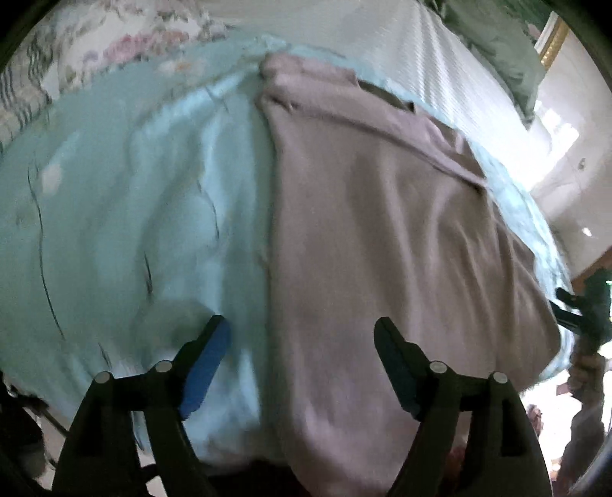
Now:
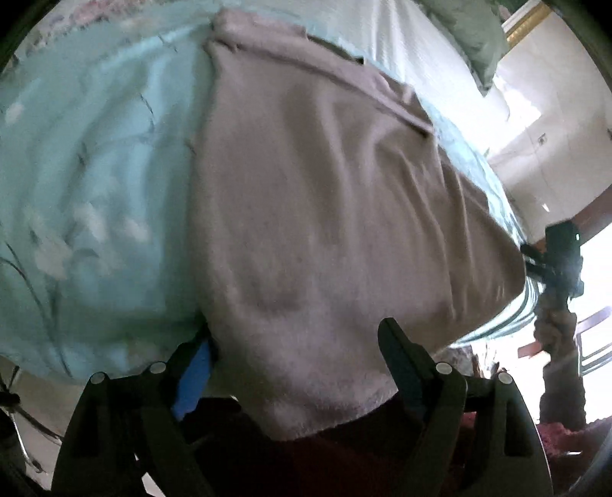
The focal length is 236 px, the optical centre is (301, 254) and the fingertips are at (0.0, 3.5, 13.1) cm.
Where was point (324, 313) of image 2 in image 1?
[380, 411]
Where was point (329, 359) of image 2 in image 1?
[380, 450]
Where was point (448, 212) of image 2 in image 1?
[501, 290]
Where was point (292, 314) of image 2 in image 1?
[353, 417]
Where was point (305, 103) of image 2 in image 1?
[370, 181]
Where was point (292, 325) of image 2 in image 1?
[352, 426]
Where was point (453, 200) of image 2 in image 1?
[505, 273]
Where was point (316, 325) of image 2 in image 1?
[372, 424]
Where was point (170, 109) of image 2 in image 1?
[234, 203]
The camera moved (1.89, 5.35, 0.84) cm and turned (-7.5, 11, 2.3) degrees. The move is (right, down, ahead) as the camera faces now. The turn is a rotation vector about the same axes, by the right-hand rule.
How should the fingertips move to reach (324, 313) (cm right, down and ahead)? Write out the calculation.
Same point in image 1: (380, 411)
Lens distortion: too large to triangulate
Depth ≈ 12.0 cm
Right of the camera = (x - centre x) × depth / focal length = (324 - 301) × 12.0 / 236 = 1.2 cm
Down from the camera = (y - centre y) × depth / focal length = (313 - 254) × 12.0 / 236 = 3.0 cm
From the fingertips = (right, down, depth) - fingertips = (1.2, 3.0, 12.0) - (0.0, 3.5, 13.1) = (1.2, -0.5, -1.1) cm
If I closed now, would that point be between the fingertips? yes
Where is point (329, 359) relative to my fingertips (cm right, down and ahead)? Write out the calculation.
Same point in image 1: (380, 450)
Lens distortion: too large to triangulate
Depth ≈ 11.3 cm
Right of the camera ≈ 1.5 cm
Down from the camera ≈ 5.4 cm
From the fingertips = (right, down, depth) - fingertips = (1.5, 5.4, 11.3) - (0.0, 3.5, 13.1) = (1.5, 1.9, -1.8) cm
If I closed now, would that point be between the fingertips? maybe
